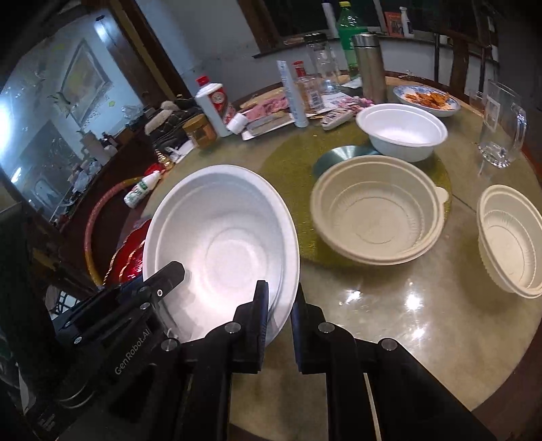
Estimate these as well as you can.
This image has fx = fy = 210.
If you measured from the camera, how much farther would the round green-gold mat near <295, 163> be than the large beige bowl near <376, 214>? 123 mm
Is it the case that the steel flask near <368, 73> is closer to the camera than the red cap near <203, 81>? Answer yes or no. Yes
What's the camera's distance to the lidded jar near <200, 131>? 484 mm
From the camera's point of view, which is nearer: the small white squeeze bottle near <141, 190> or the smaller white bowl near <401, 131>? The smaller white bowl
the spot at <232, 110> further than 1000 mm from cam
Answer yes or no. No
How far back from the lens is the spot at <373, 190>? 245 mm
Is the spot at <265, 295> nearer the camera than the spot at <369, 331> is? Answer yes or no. Yes
